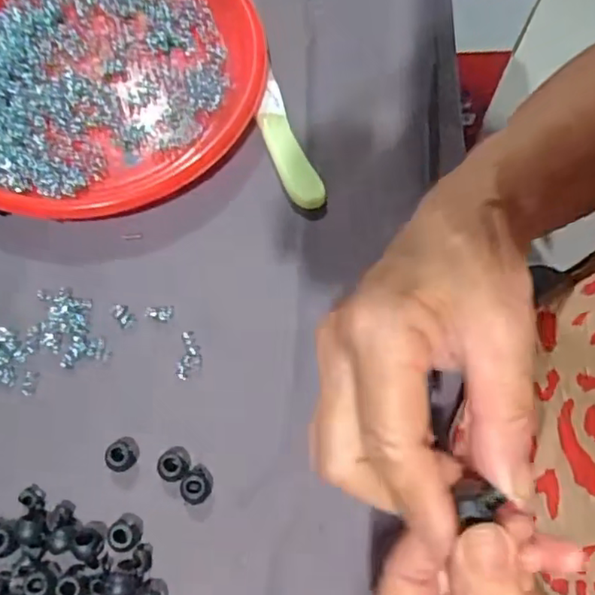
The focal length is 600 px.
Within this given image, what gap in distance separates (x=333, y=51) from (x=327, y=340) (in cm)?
71.9

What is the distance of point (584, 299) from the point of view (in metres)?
0.280

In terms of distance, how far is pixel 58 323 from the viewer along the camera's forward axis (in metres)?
0.335

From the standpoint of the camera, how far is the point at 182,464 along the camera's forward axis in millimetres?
303

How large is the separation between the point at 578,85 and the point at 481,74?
0.625 m

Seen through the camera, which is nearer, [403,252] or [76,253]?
[403,252]

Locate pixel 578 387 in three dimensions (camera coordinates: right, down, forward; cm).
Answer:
(12.4, 4.0, 27.0)

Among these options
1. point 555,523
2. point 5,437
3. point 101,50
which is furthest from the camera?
point 101,50

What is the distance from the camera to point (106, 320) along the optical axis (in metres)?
0.339

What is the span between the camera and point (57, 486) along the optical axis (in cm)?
30.1

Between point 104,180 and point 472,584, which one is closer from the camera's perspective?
point 472,584

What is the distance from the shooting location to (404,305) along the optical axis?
0.617 feet

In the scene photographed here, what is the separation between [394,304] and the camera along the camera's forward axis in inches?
7.38

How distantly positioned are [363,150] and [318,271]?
9.1 cm

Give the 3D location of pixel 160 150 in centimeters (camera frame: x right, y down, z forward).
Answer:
(-8.8, -9.3, 38.8)

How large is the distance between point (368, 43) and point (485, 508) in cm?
77.3

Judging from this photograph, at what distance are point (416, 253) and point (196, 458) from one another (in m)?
0.174

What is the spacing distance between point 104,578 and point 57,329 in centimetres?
14.1

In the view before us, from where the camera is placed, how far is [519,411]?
191 mm

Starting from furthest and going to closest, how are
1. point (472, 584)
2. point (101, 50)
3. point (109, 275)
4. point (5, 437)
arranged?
point (101, 50)
point (109, 275)
point (5, 437)
point (472, 584)

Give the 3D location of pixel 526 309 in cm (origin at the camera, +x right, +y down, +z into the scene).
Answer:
(7.6, 0.5, 20.6)

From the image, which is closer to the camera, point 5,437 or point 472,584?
point 472,584

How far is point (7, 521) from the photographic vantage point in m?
0.290
